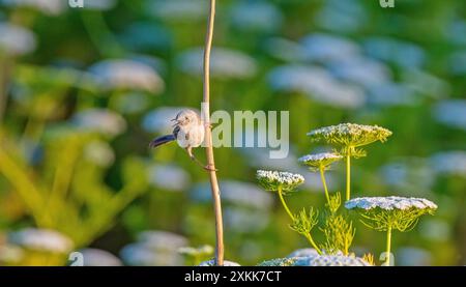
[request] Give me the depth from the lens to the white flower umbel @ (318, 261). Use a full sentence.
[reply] The white flower umbel @ (318, 261) is at a depth of 1.4 m.
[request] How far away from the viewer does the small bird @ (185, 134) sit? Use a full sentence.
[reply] Measured from the camera, the small bird @ (185, 134) is 1.4 m away.
